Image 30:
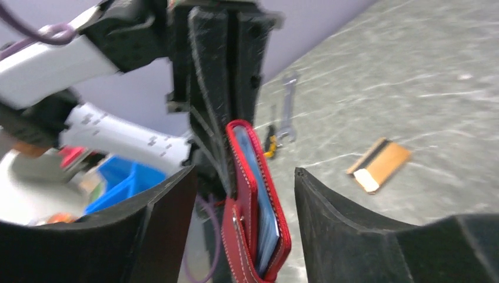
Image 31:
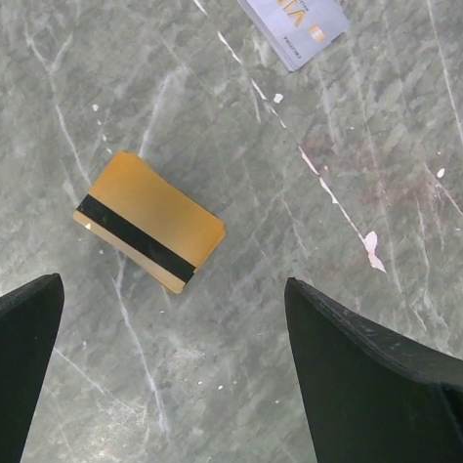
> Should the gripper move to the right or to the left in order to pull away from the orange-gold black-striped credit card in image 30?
left
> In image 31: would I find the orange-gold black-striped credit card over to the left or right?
left
